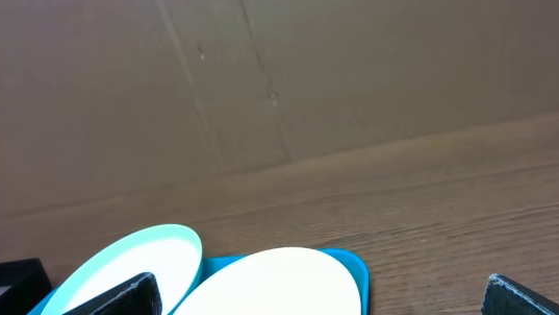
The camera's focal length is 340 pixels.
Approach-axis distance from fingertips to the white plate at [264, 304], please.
Approximately 6.8 inches.
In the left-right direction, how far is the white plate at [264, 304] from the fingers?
Roughly 2.2 inches to the left for the white plate at [264, 304].
